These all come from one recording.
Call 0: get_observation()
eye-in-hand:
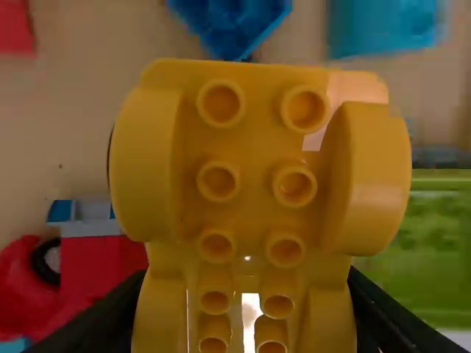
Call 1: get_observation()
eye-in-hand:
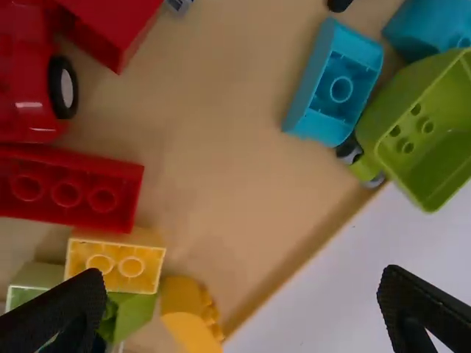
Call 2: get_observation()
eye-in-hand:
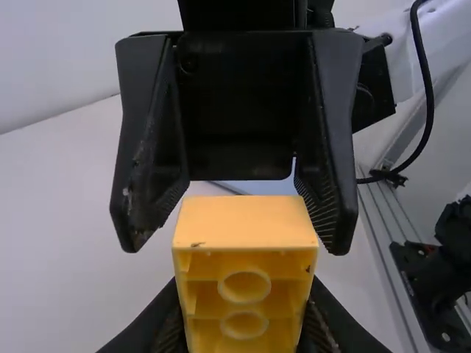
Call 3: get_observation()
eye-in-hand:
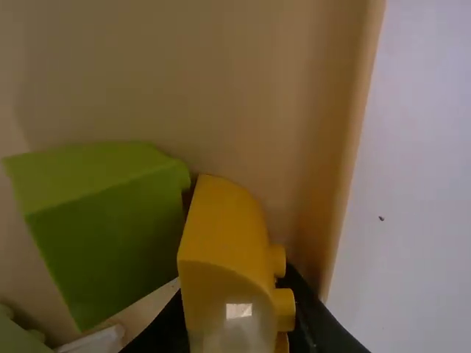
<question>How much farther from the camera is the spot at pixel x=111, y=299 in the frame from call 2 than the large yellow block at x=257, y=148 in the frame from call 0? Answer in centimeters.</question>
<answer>23.5 cm.</answer>
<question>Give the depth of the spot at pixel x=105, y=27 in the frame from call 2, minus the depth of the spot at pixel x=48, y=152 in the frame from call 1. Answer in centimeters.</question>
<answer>46.4 cm.</answer>
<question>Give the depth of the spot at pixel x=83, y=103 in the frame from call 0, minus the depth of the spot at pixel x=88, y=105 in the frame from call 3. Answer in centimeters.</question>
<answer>6.1 cm.</answer>
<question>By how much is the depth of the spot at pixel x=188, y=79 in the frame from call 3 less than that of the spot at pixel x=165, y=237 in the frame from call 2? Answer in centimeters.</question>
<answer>32.9 cm.</answer>
